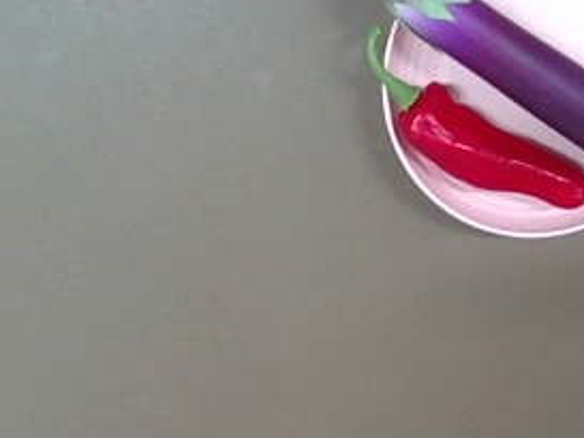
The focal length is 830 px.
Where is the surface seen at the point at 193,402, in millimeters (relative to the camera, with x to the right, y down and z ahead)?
(-75, 141, 630)

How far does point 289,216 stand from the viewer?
1.943 feet

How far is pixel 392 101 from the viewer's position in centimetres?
54.4

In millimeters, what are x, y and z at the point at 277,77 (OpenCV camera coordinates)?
(-9, -93, 575)

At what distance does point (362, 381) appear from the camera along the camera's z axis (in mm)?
610

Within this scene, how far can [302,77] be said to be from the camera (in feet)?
1.880

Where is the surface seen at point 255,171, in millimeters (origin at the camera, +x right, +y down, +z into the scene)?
(-24, -31, 589)

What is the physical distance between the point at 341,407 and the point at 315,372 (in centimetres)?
3.4

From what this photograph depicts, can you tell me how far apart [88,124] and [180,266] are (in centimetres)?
11.5

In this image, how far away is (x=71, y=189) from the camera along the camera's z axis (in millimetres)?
607

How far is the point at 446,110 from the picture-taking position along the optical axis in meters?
0.528

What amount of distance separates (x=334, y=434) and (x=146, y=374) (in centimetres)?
15.1

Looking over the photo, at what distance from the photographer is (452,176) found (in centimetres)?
54.2

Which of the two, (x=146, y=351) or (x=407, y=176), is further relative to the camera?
(x=146, y=351)

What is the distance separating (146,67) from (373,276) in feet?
0.691

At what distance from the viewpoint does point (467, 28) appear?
49.3 centimetres

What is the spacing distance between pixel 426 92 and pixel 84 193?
251mm

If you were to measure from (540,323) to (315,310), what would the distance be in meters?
0.163

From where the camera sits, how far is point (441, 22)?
495mm
